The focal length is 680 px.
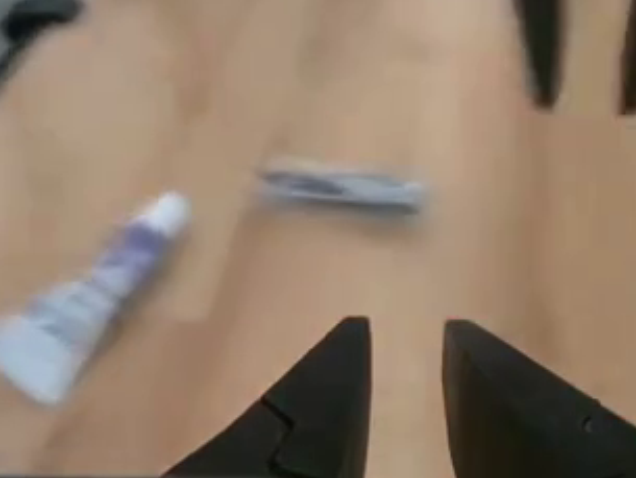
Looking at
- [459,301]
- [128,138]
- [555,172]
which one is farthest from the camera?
[128,138]

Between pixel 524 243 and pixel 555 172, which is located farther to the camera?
pixel 555 172

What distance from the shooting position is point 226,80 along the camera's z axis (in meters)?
0.393

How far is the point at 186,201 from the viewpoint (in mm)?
331

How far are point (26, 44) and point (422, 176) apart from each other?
1.005 feet

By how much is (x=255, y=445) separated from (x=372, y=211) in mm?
243

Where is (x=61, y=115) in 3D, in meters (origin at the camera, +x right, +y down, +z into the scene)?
(-0.148, -0.072, 0.400)

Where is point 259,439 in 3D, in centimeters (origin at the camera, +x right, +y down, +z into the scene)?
(-0.6, 1.9, 6.6)

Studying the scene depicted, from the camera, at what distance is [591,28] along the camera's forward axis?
366mm

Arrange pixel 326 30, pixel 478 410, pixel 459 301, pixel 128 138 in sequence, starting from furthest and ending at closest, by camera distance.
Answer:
pixel 326 30 > pixel 128 138 > pixel 459 301 > pixel 478 410

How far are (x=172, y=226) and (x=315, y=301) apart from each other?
0.250 feet

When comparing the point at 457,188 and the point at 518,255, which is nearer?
the point at 518,255

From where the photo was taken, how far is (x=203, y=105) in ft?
1.249

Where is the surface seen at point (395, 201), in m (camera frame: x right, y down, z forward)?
(0.034, -0.016, 0.292)

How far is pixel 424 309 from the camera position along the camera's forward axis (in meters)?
0.266

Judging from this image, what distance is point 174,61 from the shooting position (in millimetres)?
416

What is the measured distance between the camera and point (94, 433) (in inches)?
10.13

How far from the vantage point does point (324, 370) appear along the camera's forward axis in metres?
0.083

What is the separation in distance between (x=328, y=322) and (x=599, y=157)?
0.479 ft

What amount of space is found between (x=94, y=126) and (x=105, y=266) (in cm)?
13.0

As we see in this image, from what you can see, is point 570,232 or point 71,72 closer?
point 570,232

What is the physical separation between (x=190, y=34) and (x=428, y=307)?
263mm

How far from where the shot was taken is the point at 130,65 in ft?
1.387
